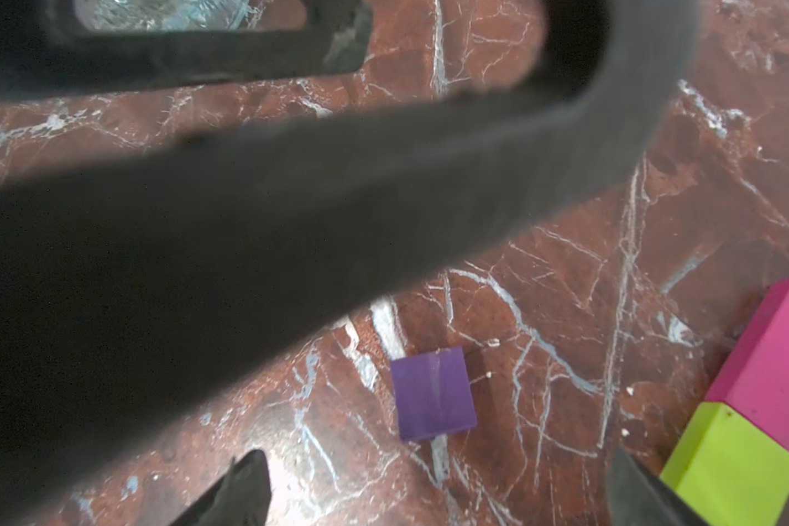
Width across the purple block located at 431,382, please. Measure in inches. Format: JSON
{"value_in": 1.1}

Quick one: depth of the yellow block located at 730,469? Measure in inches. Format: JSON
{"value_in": 5.1}

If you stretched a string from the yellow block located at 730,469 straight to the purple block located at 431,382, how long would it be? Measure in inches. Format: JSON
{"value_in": 4.3}

